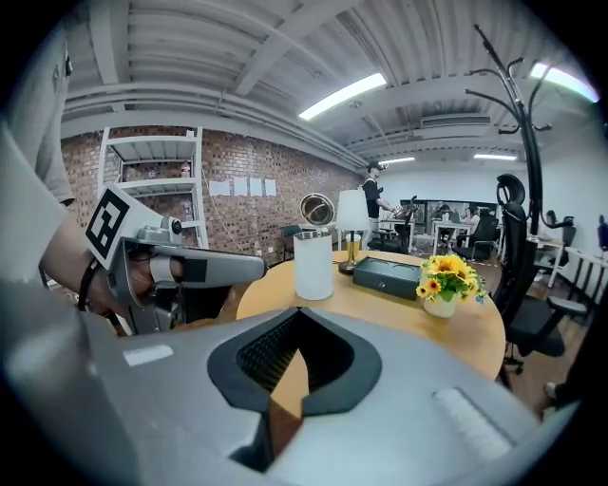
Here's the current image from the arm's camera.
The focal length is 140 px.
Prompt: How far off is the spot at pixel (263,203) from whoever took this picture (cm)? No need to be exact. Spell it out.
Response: Two hundred forty-two centimetres

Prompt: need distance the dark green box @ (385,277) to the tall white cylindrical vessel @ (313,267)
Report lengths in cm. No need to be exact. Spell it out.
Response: Twenty-six centimetres

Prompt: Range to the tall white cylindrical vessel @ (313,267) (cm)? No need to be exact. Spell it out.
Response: Forty-five centimetres

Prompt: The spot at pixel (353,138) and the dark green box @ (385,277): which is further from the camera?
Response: The spot at pixel (353,138)

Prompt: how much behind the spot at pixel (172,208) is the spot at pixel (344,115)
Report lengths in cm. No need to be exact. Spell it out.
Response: Fifty-seven centimetres

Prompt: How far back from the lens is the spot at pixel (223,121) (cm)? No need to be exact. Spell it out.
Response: One hundred seventy centimetres

